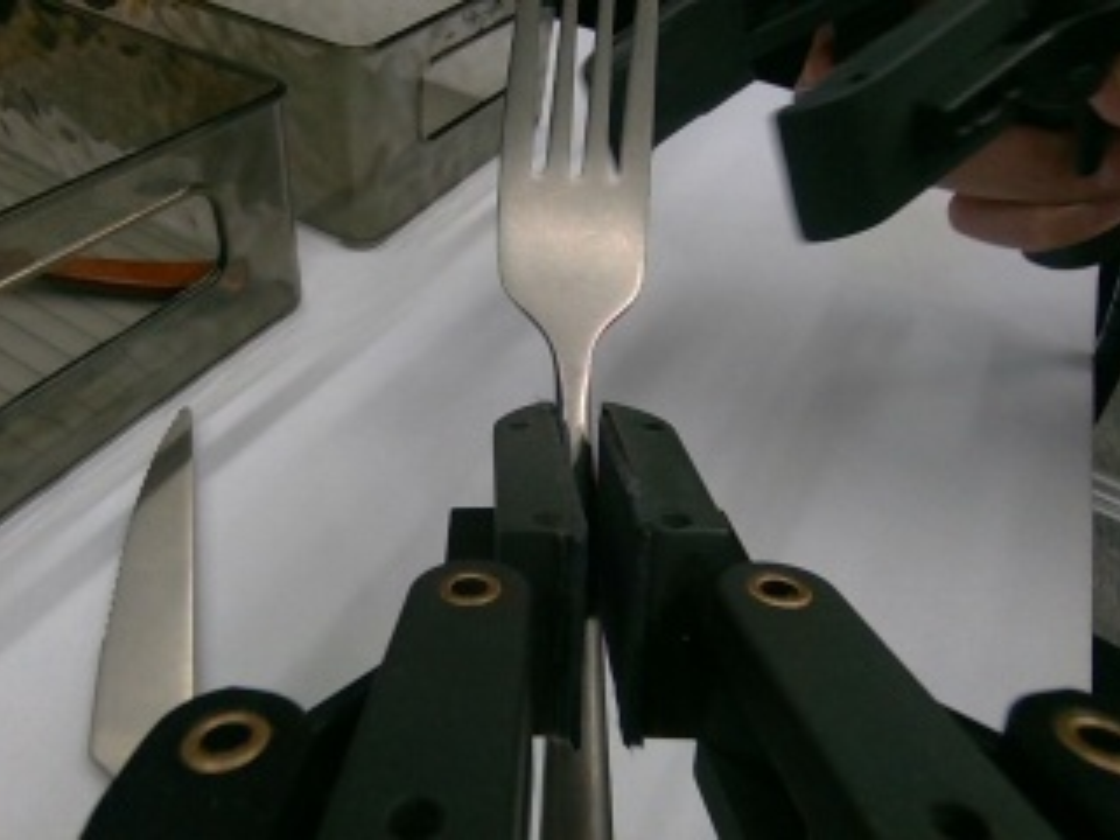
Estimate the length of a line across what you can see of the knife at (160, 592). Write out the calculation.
True span ≈ 1.8 cm
Edges: (115, 587), (192, 596)
Span in the image = √((192 - 115)² + (596 - 587)²) = 78 px
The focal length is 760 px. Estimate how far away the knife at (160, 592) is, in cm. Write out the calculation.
Distance = focal length × true span / span in the image = 760 × 1.8 / 78 = 17.5 cm
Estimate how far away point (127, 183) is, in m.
0.182
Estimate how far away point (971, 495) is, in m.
0.237
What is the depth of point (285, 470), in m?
0.217
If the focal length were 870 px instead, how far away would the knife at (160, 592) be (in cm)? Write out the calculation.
Distance = focal length × true span / span in the image = 870 × 1.8 / 78 = 20.1 cm
